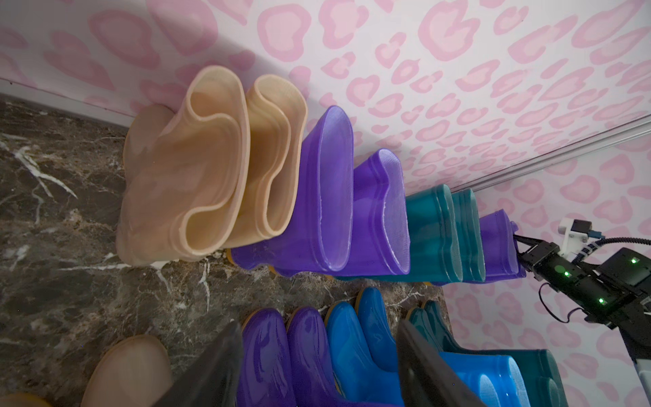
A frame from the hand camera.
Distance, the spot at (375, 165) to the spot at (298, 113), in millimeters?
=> 127 millimeters
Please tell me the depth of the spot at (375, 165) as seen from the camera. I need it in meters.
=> 0.301 meters
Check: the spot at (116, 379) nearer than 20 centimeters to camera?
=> no
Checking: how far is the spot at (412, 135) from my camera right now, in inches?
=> 20.9 inches
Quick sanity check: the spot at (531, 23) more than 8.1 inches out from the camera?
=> yes
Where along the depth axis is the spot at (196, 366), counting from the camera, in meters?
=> 0.070 meters
